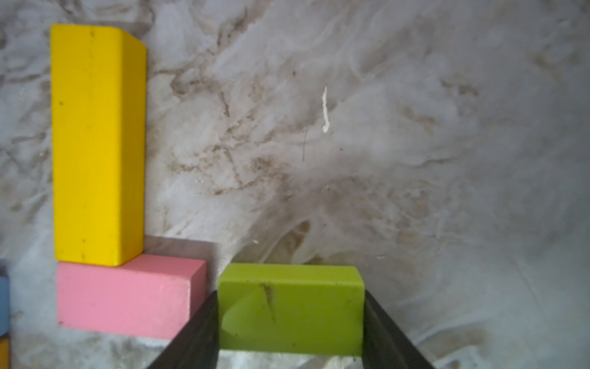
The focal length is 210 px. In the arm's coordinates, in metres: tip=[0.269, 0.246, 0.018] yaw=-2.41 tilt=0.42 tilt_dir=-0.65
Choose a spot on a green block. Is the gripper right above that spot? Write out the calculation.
Green block: pixel (287, 308)
Spot straight below the gripper: (292, 301)
Gap right in the image ≈ 0.000 m
Gap up in the image ≈ 0.004 m
Image right, in the arm's axes = (cos(yaw), sin(yaw)) = (cos(-2.41), sin(-2.41)) = (-0.744, -0.668)
Image up, in the arm's axes = (-sin(yaw), cos(yaw)) = (0.668, -0.744)
Move = gap right * image right + gap up * image up = 0.000 * (-0.744, -0.668) + 0.004 * (0.668, -0.744) = (0.003, -0.003) m
New position = tip + move = (0.269, 0.246) + (0.003, -0.003) = (0.272, 0.243) m
Length of the move = sqrt(0.003^2 + (-0.003)^2) = 0.004 m
Lined up (within 0.02 m)? 0.004 < 0.02, so yes
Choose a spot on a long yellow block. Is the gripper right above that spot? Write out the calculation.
Long yellow block: pixel (97, 55)
Spot straight below the gripper: (292, 301)
Gap right in the image ≈ -0.076 m
Gap up in the image ≈ 0.098 m
Image right, in the arm's axes = (cos(yaw), sin(yaw)) = (cos(-2.41), sin(-2.41)) = (-0.744, -0.668)
Image up, in the arm's axes = (-sin(yaw), cos(yaw)) = (0.668, -0.744)
Move = gap right * image right + gap up * image up = -0.076 * (-0.744, -0.668) + 0.098 * (0.668, -0.744) = (0.122, -0.022) m
New position = tip + move = (0.269, 0.246) + (0.122, -0.022) = (0.391, 0.224) m
Length of the move = sqrt(0.122^2 + (-0.022)^2) = 0.124 m
Lined up (within 0.02 m)? 0.124 >= 0.02, so no
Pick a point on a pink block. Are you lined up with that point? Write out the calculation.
Pink block: pixel (142, 297)
Spot straight below the gripper: (292, 301)
Gap right in the image ≈ -0.063 m
Gap up in the image ≈ 0.004 m
Image right, in the arm's axes = (cos(yaw), sin(yaw)) = (cos(-2.41), sin(-2.41)) = (-0.744, -0.668)
Image up, in the arm's axes = (-sin(yaw), cos(yaw)) = (0.668, -0.744)
Move = gap right * image right + gap up * image up = -0.063 * (-0.744, -0.668) + 0.004 * (0.668, -0.744) = (0.050, 0.039) m
New position = tip + move = (0.269, 0.246) + (0.050, 0.039) = (0.319, 0.285) m
Length of the move = sqrt(0.050^2 + 0.039^2) = 0.063 m
Lined up (within 0.02 m)? 0.063 >= 0.02, so no
